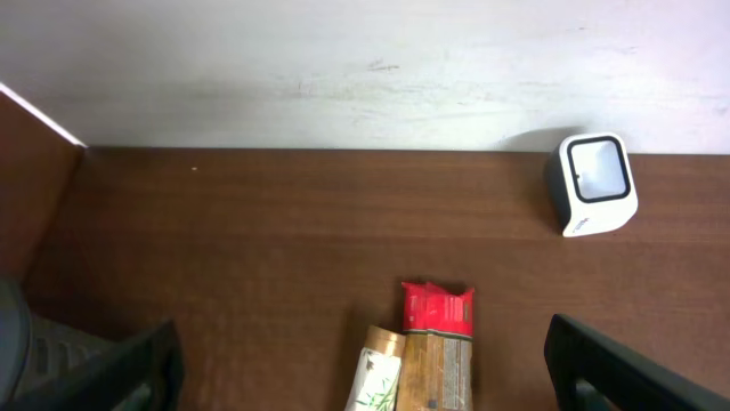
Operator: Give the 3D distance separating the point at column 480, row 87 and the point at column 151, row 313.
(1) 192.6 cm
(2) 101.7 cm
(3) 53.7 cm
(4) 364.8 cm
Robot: 3
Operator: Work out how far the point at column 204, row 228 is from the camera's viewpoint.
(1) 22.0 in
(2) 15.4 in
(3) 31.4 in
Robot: 1
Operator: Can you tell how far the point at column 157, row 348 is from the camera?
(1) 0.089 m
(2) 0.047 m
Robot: 1
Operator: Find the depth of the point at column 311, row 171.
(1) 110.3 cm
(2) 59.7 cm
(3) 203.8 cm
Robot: 2
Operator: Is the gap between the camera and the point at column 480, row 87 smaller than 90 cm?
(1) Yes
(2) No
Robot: 1
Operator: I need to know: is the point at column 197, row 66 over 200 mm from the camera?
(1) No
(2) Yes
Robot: 2
